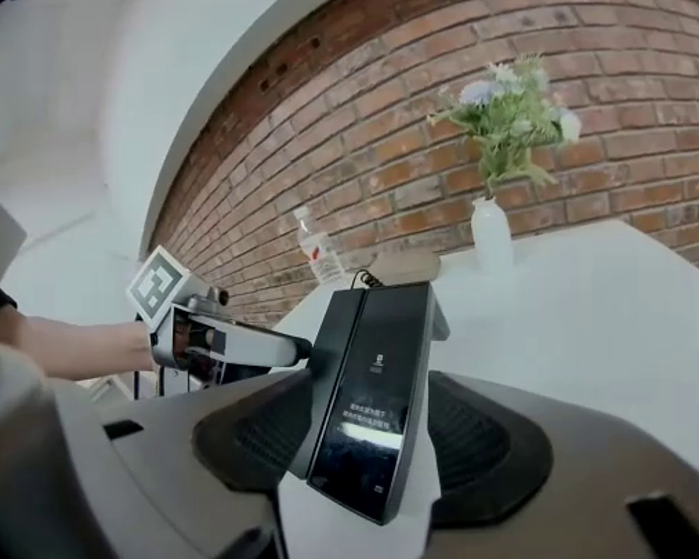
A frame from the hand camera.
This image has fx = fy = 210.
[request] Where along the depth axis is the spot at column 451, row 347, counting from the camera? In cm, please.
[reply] Maybe 23.6cm.
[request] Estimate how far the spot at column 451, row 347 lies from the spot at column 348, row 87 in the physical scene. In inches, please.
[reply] Just about 22.2in.
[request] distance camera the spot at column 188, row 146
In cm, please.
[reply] Around 64.1cm.
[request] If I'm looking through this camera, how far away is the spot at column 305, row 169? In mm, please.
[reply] It's roughly 531mm from the lens.
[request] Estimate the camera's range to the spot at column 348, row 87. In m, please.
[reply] 0.377m or so.
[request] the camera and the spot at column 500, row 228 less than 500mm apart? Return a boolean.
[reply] true
